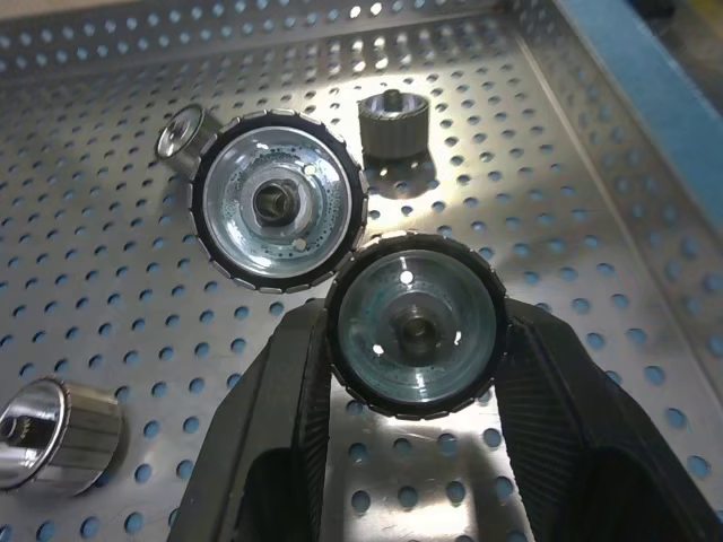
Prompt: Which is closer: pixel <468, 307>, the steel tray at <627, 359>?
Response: pixel <468, 307>

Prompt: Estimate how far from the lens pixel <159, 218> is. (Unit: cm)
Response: 21.9

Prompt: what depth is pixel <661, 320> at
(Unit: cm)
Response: 15.6

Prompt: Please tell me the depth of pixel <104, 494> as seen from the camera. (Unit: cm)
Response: 14.7

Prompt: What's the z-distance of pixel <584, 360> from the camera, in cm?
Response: 7.4

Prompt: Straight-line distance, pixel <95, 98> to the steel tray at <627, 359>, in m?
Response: 0.337

